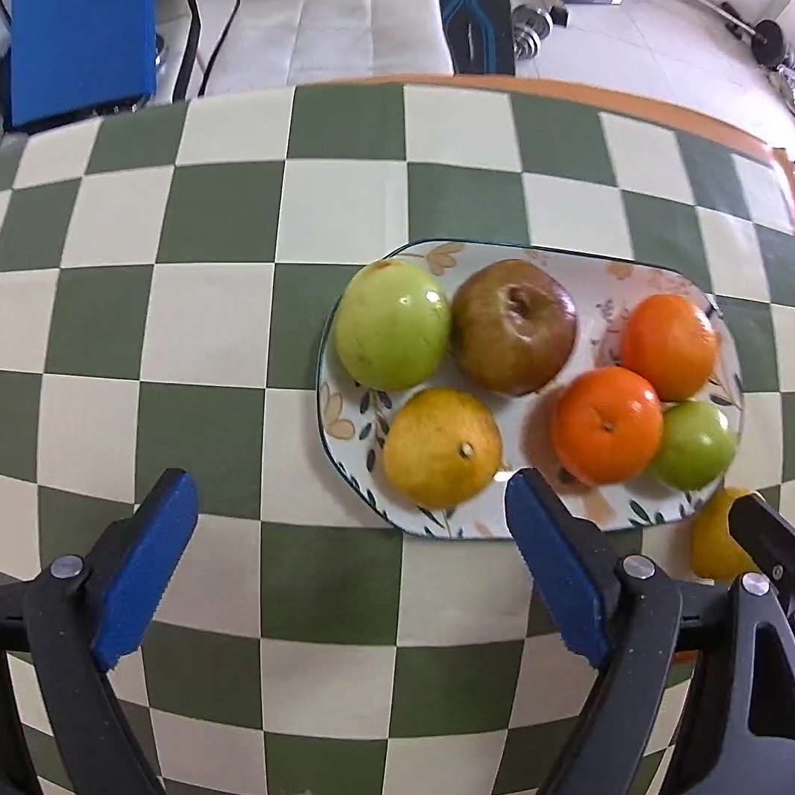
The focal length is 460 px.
the smooth round green fruit at [393, 310] width (real) - 5 cm
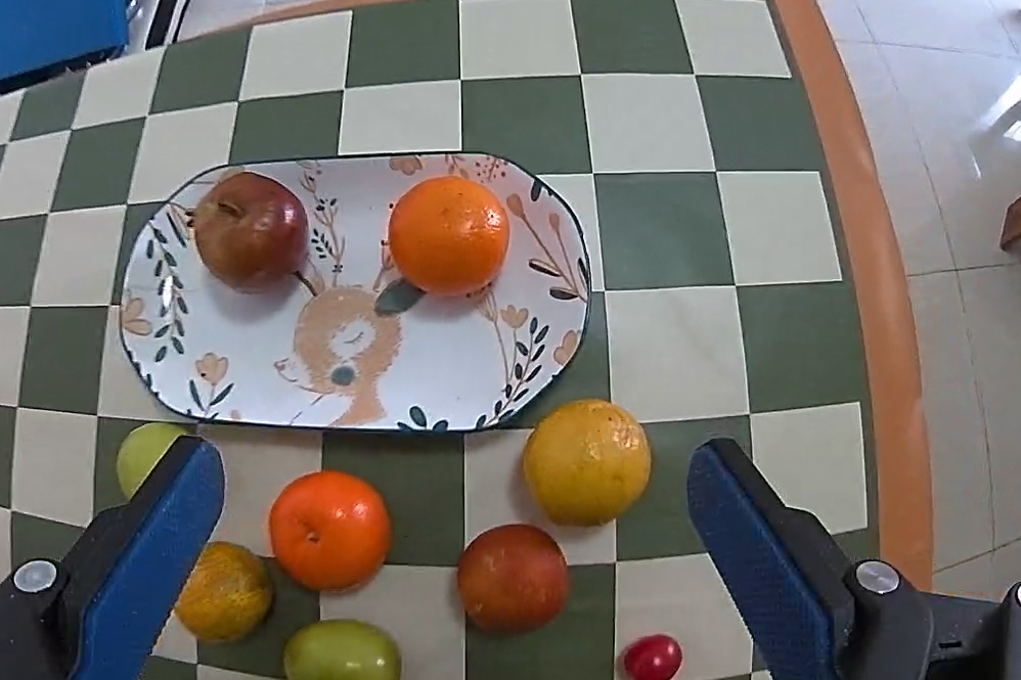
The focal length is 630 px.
the apple at [250, 224] width (real) - 6 cm
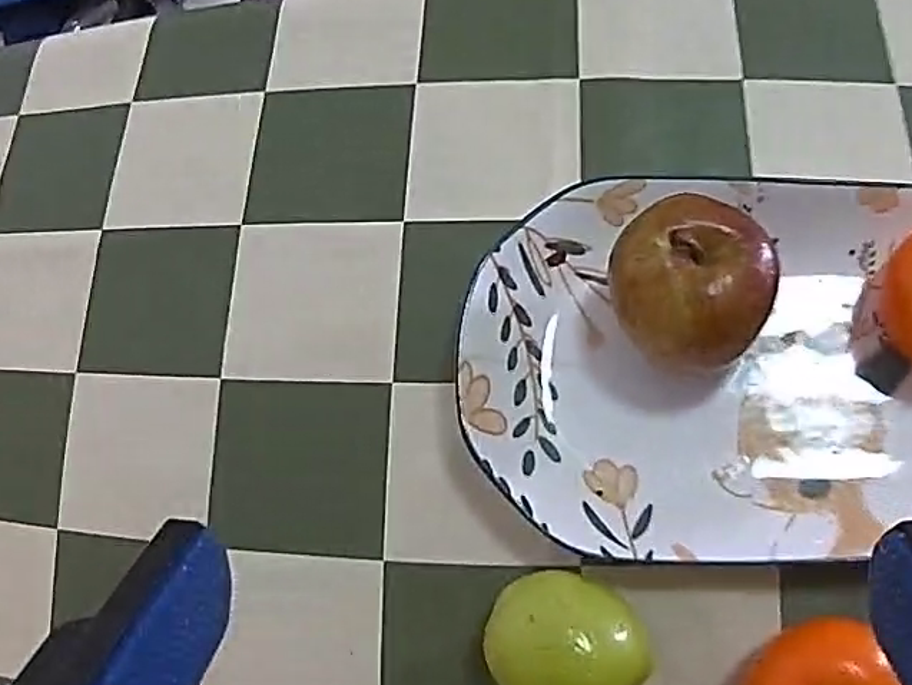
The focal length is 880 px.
the dark red apple at [693, 261] width (real) - 6 cm
